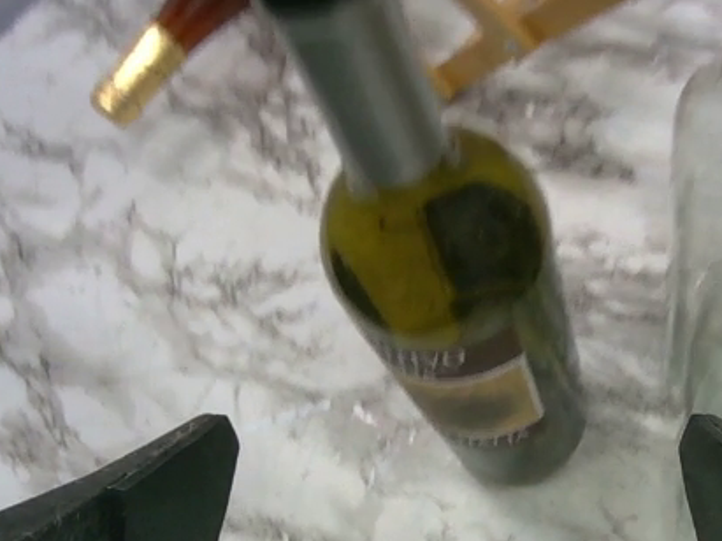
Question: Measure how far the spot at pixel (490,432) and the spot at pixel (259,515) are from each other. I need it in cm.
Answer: 17.1cm.

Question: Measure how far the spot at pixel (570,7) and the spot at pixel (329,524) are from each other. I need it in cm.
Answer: 28.6cm.

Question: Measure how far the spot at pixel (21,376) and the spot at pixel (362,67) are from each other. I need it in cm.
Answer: 41.8cm.

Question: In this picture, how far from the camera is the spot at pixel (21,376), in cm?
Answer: 51.4cm.

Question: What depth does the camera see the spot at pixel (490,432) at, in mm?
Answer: 294mm.

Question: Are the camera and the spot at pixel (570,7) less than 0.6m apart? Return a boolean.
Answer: True

